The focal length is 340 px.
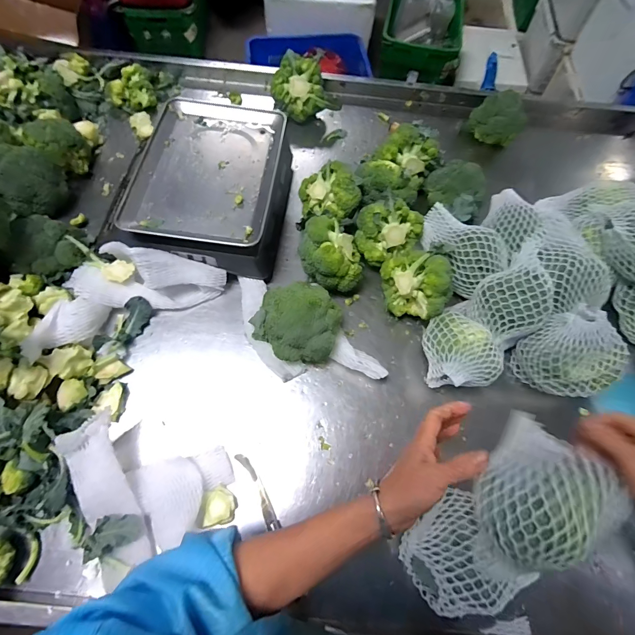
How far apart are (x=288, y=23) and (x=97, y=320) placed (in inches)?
72.56

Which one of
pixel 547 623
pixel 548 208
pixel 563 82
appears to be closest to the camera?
pixel 547 623

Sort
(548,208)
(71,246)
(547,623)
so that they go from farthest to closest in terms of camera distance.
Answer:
(548,208) → (71,246) → (547,623)

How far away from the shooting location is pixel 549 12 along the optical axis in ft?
6.133

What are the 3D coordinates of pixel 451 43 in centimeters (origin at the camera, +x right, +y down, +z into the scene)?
(68.6, -140.5, 176.3)

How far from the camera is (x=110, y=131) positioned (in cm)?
79.9

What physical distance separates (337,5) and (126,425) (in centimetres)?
204.1

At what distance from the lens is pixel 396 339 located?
62.7 centimetres

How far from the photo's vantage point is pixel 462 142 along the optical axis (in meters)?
0.833

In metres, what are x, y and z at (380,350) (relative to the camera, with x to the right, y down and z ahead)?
(0.112, 0.059, 0.614)

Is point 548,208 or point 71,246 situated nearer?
point 71,246

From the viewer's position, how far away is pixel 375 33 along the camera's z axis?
1.751m

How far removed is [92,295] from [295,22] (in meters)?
1.812

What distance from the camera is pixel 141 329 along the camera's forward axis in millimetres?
609

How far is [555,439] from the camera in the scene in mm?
364

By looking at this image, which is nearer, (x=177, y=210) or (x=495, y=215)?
(x=177, y=210)

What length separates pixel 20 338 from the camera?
20.65 inches

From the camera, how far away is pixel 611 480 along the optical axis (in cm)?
33.6

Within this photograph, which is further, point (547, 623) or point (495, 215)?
point (495, 215)

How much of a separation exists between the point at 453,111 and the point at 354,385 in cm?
73.7

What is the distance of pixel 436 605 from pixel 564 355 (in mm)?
373

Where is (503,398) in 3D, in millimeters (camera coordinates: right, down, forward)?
(334, 146, 619)

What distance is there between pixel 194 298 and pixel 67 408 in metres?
0.260
